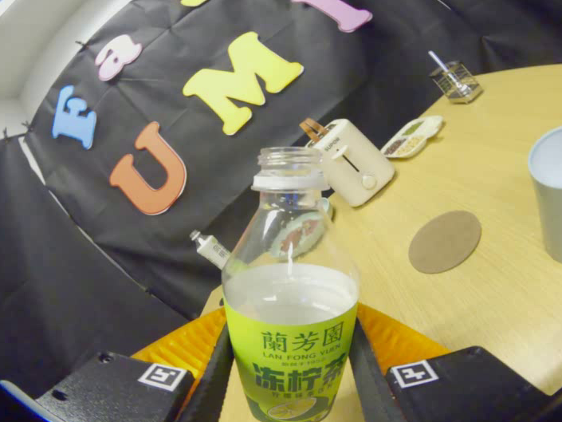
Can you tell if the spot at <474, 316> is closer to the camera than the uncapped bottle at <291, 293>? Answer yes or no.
no
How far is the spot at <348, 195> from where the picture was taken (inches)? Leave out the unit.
19.3
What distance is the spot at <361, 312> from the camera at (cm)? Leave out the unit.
12.0
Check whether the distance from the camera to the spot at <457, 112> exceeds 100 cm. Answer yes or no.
no
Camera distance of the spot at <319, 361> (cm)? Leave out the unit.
9.3
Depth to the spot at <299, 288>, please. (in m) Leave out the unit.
0.096
